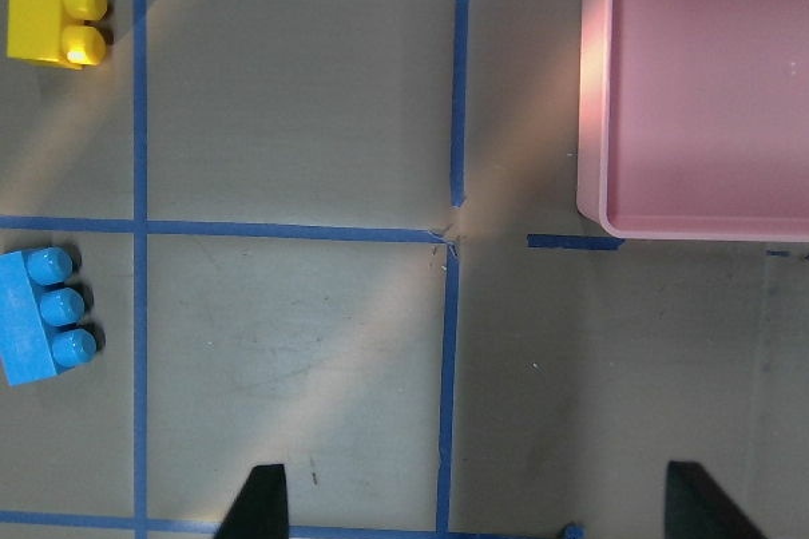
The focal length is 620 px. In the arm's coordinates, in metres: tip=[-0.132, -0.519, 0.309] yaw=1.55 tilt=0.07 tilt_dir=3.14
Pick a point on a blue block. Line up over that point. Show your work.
Blue block: at (40, 314)
Where the gripper would land: (452, 305)
Offset right in the picture ~ -0.301 m
Offset up in the picture ~ 0.004 m
Picture right, in the arm's axes = (cos(yaw), sin(yaw)) = (cos(1.55), sin(1.55)) = (0.021, 1.000)
Picture up, in the arm's axes = (-sin(yaw), cos(yaw)) = (-1.000, 0.021)
Move = offset right * picture right + offset up * picture up = -0.301 * (0.021, 1.000) + 0.004 * (-1.000, 0.021) = (-0.010, -0.301) m
Goal = tip + move = (-0.132, -0.519) + (-0.010, -0.301) = (-0.142, -0.820) m
Length of the move = sqrt((-0.010)**2 + (-0.301)**2) = 0.301 m
Lined up before the move (within 0.02 m)? 0.301 >= 0.02, so no
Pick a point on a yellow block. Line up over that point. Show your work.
Yellow block: at (51, 15)
Where the gripper would land: (452, 305)
Offset right in the picture ~ -0.275 m
Offset up in the picture ~ 0.214 m
Picture right, in the arm's axes = (cos(yaw), sin(yaw)) = (cos(1.55), sin(1.55)) = (0.021, 1.000)
Picture up, in the arm's axes = (-sin(yaw), cos(yaw)) = (-1.000, 0.021)
Move = offset right * picture right + offset up * picture up = -0.275 * (0.021, 1.000) + 0.214 * (-1.000, 0.021) = (-0.220, -0.271) m
Goal = tip + move = (-0.132, -0.519) + (-0.220, -0.271) = (-0.352, -0.790) m
Length of the move = sqrt((-0.220)**2 + (-0.271)**2) = 0.349 m
Lined up before the move (within 0.02 m)? 0.349 >= 0.02, so no
